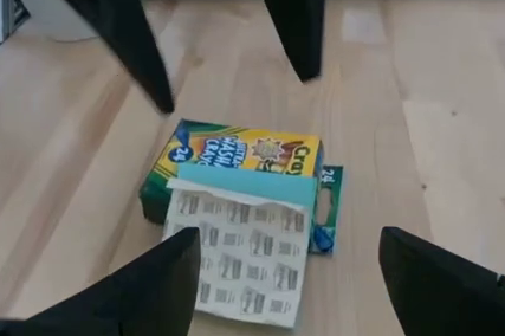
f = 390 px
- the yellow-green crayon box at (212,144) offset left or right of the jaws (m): left: 0.037
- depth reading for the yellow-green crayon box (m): 0.244
